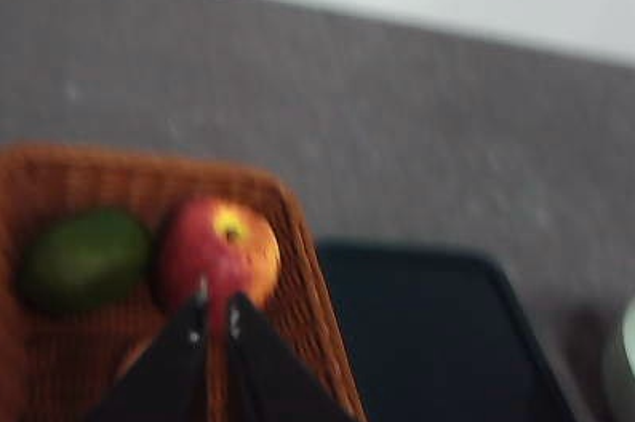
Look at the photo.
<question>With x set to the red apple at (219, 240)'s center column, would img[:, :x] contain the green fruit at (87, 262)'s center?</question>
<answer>yes</answer>
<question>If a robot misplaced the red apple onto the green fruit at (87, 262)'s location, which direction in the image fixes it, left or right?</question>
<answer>right</answer>
